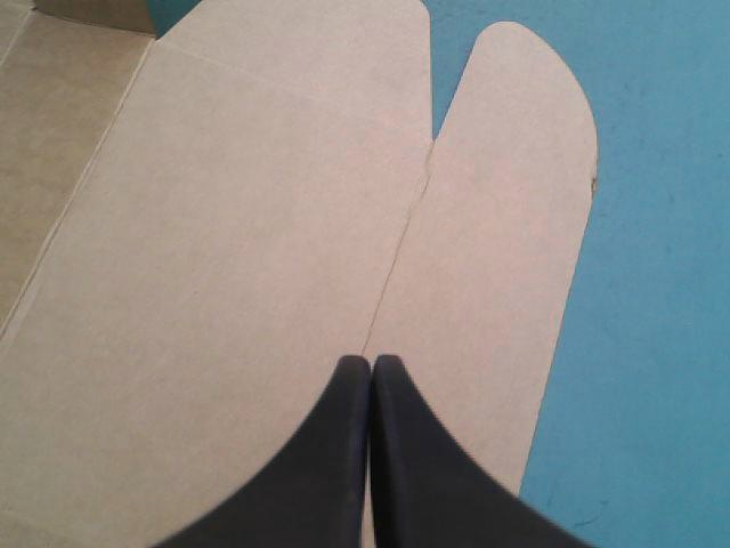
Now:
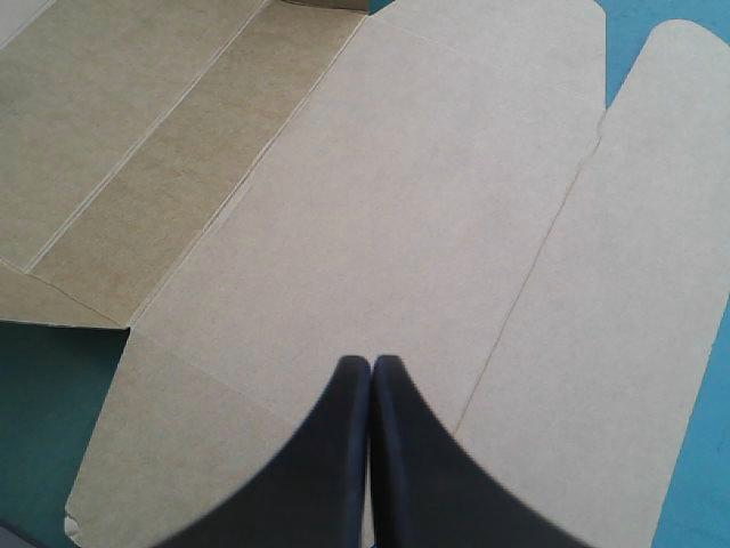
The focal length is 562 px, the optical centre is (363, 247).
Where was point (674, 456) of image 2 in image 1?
hidden
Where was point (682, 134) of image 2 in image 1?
[510, 165]
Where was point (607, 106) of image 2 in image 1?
[434, 138]
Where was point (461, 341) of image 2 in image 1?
hidden
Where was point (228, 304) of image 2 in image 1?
[34, 444]
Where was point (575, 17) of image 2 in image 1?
[395, 24]
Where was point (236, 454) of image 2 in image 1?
out of view
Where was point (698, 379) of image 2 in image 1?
[533, 444]
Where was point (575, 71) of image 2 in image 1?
[399, 95]
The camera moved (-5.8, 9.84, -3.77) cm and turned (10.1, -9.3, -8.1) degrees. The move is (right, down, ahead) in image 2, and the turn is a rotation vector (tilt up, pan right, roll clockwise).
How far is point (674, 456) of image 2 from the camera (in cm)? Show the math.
In image 1: hidden, so can't triangulate
Depth ≈ 27.8 cm
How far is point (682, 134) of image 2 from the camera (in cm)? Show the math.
In image 1: (510, 165)
Lens distortion: small
Without the rotation = (510, 165) rotated by (-10.1, 9.3, 8.1) degrees = (615, 292)
Parallax in y = 292 − 134 = 158 px
Pixels from centre = 292 − 247 = 45 px
Depth = (focal length × move down − pixels from centre × move ahead) / parallax = (562 × 9.84 − 45 × (-3.77)) / 158 = (5530.08 − (-169.65)) / 158 = 5699.73 / 158 = 36.1 cm
